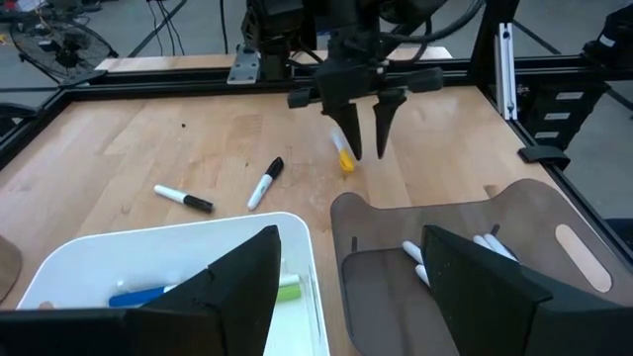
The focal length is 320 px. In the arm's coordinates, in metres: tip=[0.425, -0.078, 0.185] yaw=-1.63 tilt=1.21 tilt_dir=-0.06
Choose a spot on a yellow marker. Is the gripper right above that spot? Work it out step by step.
Yellow marker: pixel (342, 158)
Going straight down, the gripper lands: below the image
Offset right in the image ~ 0.020 m
Offset up in the image ~ 0.271 m
Image right, in the arm's axes = (cos(yaw), sin(yaw)) = (cos(-1.63), sin(-1.63)) = (-0.059, -0.998)
Image up, in the arm's axes = (-sin(yaw), cos(yaw)) = (0.998, -0.059)
Move = offset right * image right + offset up * image up = 0.020 * (-0.059, -0.998) + 0.271 * (0.998, -0.059) = (0.269, -0.036) m
New position = tip + move = (0.425, -0.078) + (0.269, -0.036) = (0.694, -0.114) m
Distance to move = sqrt(0.269**2 + (-0.036)**2) = 0.271 m
Lined up (within 0.02 m)? 0.271 >= 0.02, so no
